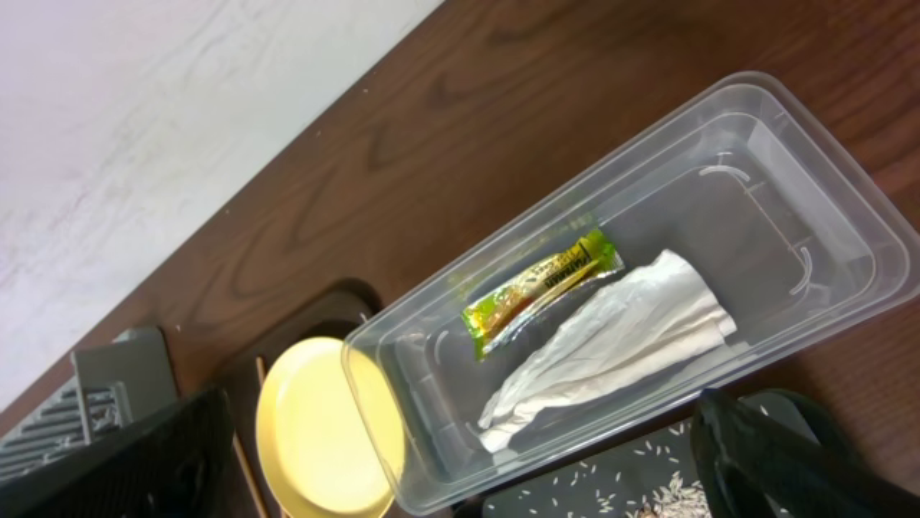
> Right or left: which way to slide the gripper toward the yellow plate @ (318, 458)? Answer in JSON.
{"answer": "left"}
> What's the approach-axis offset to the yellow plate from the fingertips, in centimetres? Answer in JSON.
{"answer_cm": 27.2}
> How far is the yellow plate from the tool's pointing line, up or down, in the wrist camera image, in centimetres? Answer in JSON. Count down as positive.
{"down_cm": 31.2}
